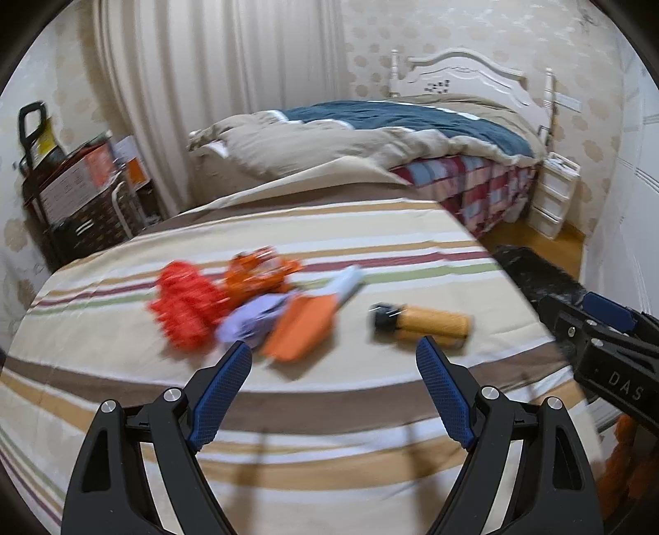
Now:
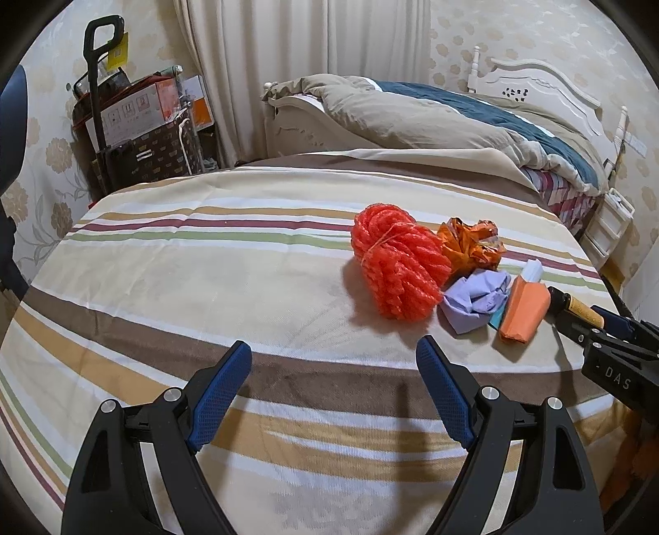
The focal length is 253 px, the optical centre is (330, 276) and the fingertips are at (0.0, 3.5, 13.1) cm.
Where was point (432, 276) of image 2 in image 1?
[197, 314]
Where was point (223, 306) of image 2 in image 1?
[105, 353]
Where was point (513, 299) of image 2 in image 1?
[285, 319]
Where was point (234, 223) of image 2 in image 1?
[120, 290]
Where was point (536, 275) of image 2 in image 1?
[347, 283]
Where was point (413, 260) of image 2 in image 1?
[177, 305]
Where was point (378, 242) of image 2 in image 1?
[163, 294]
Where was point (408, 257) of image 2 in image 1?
[174, 303]
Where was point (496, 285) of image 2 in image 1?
[267, 308]
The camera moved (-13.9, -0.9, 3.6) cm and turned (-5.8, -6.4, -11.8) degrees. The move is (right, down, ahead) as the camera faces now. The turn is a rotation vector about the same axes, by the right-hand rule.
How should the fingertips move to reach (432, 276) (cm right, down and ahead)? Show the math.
In image 1: (197, 314)
Lens distortion: too large to triangulate
Estimated depth: about 14.0 cm
Right of the camera: about 6.0 cm
Down from the camera: about 0.0 cm
From the fingertips = (right, down, depth) - fingertips = (6.0, 0.0, 14.0) - (0.0, 3.5, 13.1) = (6.0, -3.5, 0.9) cm
Between the fingers? no
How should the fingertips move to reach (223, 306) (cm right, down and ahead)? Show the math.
In image 1: (105, 353)
Lens distortion: too large to triangulate
Estimated depth: about 15.8 cm
Right of the camera: about -7.2 cm
Down from the camera: about 2.0 cm
From the fingertips = (right, down, depth) - fingertips = (-7.2, 2.0, 15.8) - (0.0, 3.5, 13.1) = (-7.2, -1.5, 2.7) cm
Between the fingers? no
